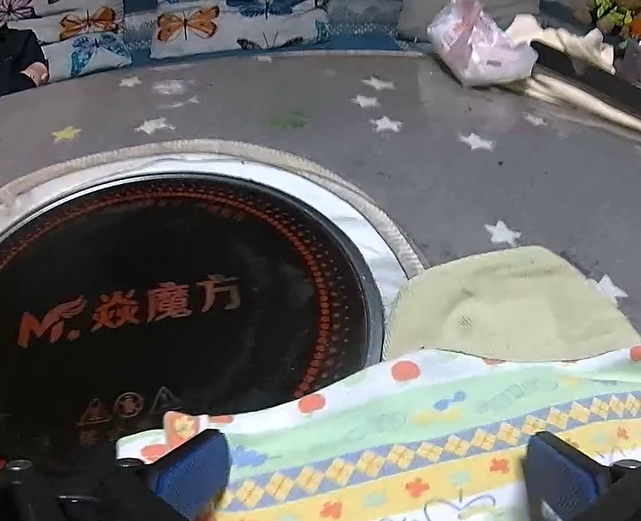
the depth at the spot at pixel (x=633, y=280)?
Approx. 25.5 centimeters

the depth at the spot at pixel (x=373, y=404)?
Approx. 16.2 centimeters

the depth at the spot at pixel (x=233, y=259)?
Approx. 25.3 centimeters

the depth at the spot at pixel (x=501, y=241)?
Approx. 27.2 centimeters

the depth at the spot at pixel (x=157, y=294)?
Approx. 23.2 centimeters

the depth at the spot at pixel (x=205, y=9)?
Approx. 148.8 centimeters

